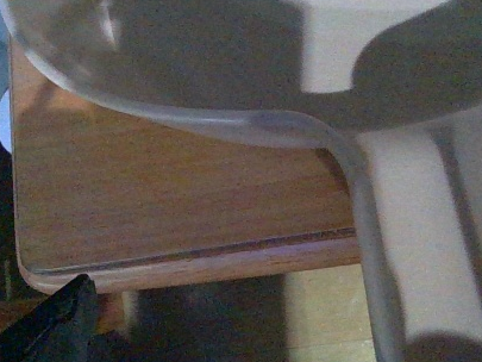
[request] Which side of the fingers is the beige dustpan at pixel x=338, y=10 on, and how far over? A rough figure will do.
[reply] Maybe 24 mm to the right.
[request] How far forward must the end effector still travel before its fingertips draw even with the beige dustpan at pixel x=338, y=10? A rough figure will do.
[reply] About 95 mm along the axis.
